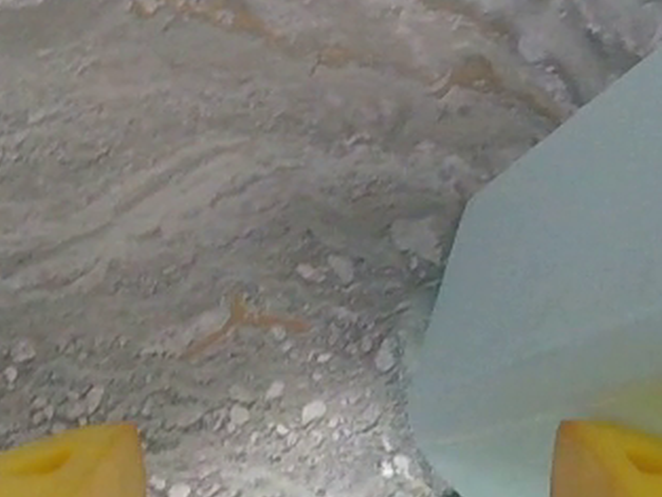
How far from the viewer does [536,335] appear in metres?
0.103

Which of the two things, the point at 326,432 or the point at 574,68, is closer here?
the point at 326,432

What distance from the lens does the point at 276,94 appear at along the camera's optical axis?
0.140m

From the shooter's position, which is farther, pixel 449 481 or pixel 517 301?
pixel 449 481

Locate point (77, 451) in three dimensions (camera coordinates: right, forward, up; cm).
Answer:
(-2.5, 8.4, -2.0)

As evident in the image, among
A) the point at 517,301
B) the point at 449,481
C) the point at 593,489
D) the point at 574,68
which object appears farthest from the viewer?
the point at 574,68

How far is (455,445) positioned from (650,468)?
0.047 meters

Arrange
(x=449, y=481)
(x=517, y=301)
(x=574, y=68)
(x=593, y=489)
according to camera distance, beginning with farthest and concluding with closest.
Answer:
(x=574, y=68)
(x=449, y=481)
(x=517, y=301)
(x=593, y=489)

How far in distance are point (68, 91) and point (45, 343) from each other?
38 mm

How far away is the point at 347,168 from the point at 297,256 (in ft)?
0.059

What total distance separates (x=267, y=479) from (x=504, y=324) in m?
0.049

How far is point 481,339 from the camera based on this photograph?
11.9 cm

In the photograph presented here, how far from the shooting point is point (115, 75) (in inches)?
5.12

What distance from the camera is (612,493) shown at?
0.077 metres

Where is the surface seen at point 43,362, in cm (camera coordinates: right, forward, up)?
(-4.2, 12.5, -1.7)

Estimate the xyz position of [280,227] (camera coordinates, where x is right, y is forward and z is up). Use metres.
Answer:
(-0.008, 0.140, 0.004)

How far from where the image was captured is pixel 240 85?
138 millimetres

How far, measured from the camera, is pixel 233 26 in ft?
0.452

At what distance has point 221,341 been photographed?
0.135m

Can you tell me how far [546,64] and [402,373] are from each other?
0.221ft

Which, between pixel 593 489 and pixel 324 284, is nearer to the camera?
pixel 593 489

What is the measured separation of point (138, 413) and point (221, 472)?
0.016 meters

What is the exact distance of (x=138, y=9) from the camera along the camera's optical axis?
0.433 feet
